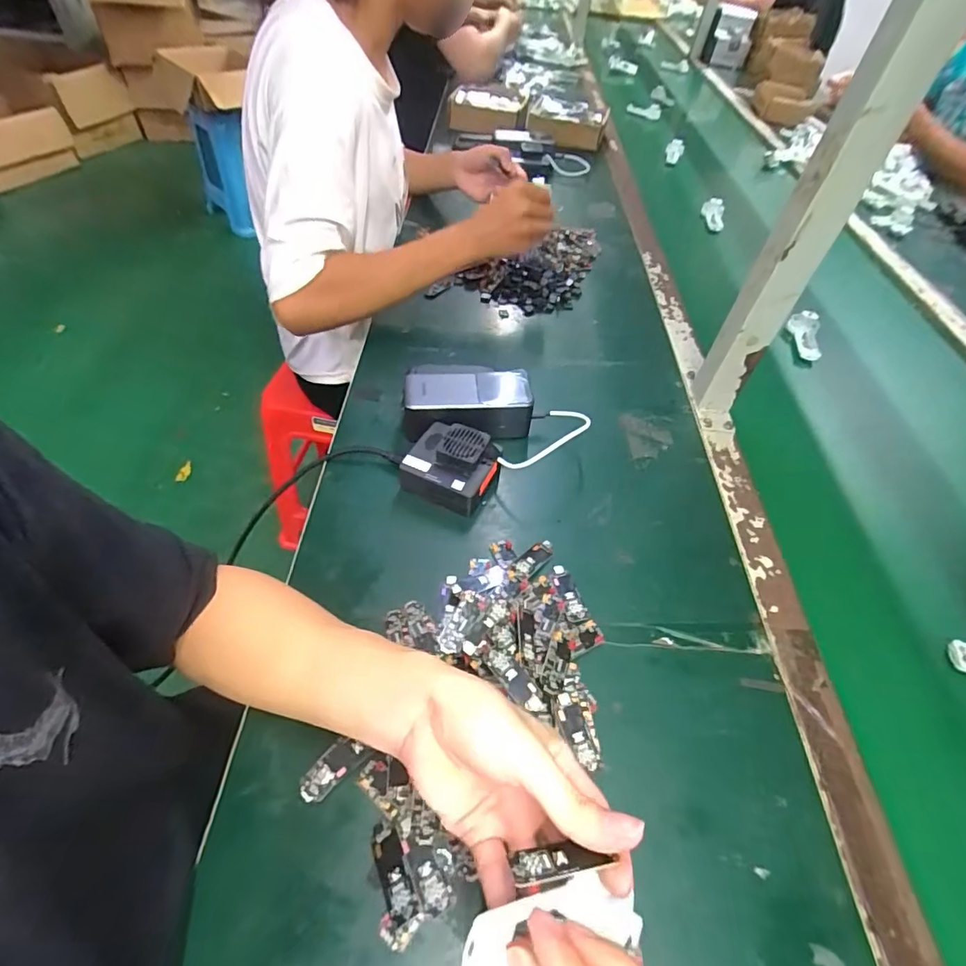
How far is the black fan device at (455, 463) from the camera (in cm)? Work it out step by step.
Opposite edges: (404, 455), (487, 492)
True size: about 8.8 cm
Size in pixels = sqrt((487 - 404)^2 + (492 - 455)^2) = 91 px
Focal length: about 500 px
Depth = focal length * true size / size in pixels = 500 * 8.8 / 91 = 48.4 cm
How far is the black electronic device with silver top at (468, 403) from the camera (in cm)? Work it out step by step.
Opposite edges: (402, 403), (533, 403)
True size: about 13.8 cm
Size in pixels = 533 - 402 = 131 px
Depth = focal length * true size / size in pixels = 500 * 13.8 / 131 = 52.7 cm
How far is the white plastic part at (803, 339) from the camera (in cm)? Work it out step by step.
Opposite edges: (805, 309), (807, 363)
True size: about 7.3 cm
Size in pixels = sqrt((807 - 805)^2 + (363 - 309)^2) = 54 px
Depth = focal length * true size / size in pixels = 500 * 7.3 / 54 = 67.6 cm
